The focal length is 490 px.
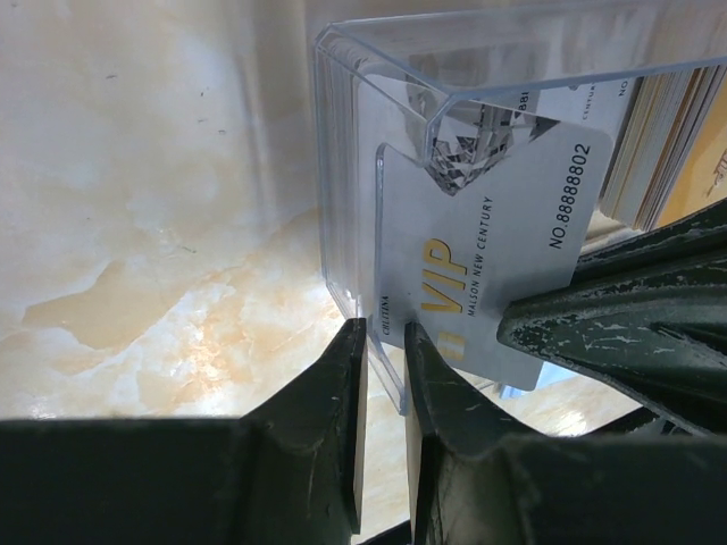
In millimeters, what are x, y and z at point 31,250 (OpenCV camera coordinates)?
(-88, -6, 132)

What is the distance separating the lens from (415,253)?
132 mm

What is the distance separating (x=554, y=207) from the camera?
0.350 ft

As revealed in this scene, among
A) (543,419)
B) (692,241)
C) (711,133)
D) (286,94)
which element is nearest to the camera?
(692,241)

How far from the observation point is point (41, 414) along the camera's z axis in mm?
163

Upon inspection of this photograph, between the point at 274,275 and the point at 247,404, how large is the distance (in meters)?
0.065

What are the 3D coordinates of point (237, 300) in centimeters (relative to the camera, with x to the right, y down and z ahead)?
(-4.3, 1.0, 17.0)

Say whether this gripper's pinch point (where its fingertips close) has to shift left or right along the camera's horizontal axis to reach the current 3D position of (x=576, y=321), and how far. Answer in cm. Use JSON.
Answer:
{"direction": "right", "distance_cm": 4.1}

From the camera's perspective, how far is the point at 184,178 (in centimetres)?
13.8

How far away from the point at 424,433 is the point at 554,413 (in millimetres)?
320

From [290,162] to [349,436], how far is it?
0.093 m

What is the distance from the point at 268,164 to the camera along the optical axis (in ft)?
0.480

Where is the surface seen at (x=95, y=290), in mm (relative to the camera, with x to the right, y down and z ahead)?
(-78, 5, 146)

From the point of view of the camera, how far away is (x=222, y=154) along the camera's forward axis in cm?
13.9

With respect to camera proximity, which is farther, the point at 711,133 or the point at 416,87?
the point at 711,133

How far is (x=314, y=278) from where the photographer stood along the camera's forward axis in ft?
0.589

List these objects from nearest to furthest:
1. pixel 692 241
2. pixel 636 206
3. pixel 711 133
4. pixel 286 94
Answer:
pixel 692 241, pixel 286 94, pixel 711 133, pixel 636 206

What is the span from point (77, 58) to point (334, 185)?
68 mm

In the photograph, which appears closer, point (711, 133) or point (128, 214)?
point (128, 214)

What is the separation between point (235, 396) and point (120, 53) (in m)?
0.130

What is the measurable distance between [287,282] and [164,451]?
14.4cm

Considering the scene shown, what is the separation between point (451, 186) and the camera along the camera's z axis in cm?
11.8

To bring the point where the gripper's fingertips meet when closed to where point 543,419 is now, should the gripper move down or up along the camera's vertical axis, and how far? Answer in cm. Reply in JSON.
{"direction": "down", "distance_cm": 8.6}

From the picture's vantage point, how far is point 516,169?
0.353 ft

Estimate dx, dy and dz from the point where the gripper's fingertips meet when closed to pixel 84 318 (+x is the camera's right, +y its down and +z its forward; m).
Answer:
(-0.090, -0.005, 0.001)

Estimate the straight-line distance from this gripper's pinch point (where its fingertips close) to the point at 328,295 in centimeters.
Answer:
4.4
